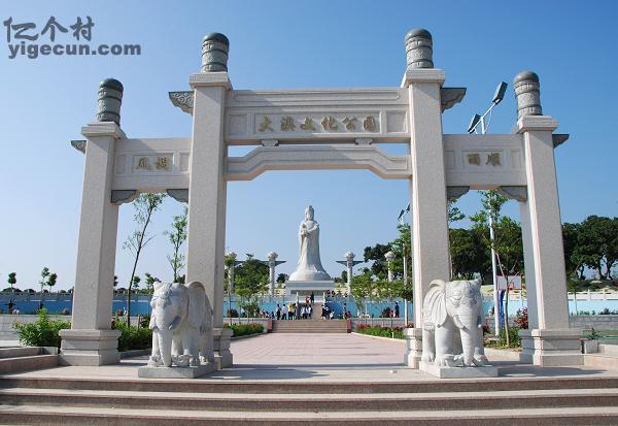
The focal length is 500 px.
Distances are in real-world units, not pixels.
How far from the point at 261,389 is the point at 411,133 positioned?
17.6ft

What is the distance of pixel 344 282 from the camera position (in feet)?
196

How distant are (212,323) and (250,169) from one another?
289 centimetres

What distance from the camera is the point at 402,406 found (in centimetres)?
595

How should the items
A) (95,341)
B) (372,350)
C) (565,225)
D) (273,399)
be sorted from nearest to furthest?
1. (273,399)
2. (95,341)
3. (372,350)
4. (565,225)

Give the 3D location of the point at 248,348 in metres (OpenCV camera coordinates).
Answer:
(-1.95, 4.37, 16.11)

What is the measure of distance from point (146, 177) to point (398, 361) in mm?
6158

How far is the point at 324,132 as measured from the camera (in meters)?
9.44

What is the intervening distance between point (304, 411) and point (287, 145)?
506cm

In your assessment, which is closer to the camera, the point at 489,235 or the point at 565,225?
the point at 489,235

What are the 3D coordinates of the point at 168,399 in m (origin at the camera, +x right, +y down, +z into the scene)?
(-1.72, 2.28, 6.09)

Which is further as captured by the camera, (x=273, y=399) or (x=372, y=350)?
(x=372, y=350)

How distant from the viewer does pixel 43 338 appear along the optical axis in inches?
388

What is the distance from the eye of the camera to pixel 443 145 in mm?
9328

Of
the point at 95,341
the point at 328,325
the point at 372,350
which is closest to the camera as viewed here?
the point at 95,341

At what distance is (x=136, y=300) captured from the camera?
43.1 metres

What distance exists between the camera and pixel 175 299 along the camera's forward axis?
7.02 meters

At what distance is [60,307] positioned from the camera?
4588 cm

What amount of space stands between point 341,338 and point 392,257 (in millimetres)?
8162

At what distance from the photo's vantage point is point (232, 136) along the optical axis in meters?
9.51

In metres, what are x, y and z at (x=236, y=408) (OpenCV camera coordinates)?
(-0.88, 2.36, 6.00)

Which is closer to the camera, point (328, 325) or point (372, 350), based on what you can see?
point (372, 350)

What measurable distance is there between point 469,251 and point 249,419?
52245 millimetres
